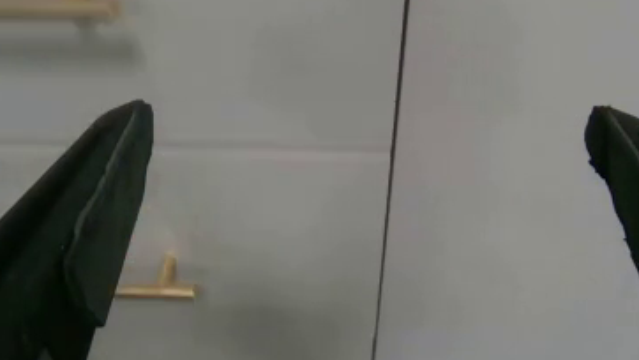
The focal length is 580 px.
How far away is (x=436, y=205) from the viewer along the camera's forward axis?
393mm

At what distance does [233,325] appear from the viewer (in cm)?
53.5

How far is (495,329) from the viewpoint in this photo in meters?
0.527

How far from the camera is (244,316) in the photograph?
522mm

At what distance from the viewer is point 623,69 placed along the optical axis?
302 mm

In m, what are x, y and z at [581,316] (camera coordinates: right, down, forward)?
(0.227, 0.118, 0.505)

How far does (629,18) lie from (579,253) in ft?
0.680

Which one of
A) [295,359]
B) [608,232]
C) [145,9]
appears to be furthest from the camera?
[295,359]

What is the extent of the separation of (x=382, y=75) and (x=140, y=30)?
0.129 metres

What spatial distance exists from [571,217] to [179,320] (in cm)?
34.3

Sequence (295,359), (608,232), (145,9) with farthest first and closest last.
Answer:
(295,359), (608,232), (145,9)

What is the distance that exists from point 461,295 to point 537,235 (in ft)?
0.315

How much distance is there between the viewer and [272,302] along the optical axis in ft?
1.642

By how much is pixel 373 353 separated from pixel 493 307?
13.7 cm

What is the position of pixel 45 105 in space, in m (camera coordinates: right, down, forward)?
(-0.158, -0.043, 0.333)

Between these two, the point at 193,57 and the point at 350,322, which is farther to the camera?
the point at 350,322

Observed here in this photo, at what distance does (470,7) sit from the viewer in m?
0.276

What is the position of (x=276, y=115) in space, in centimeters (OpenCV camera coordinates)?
(-2.5, -3.8, 33.5)

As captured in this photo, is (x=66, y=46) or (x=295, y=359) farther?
(x=295, y=359)

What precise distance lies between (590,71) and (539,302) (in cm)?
24.7

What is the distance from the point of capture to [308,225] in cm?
41.4

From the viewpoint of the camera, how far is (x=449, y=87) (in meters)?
0.316

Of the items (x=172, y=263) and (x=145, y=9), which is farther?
(x=172, y=263)
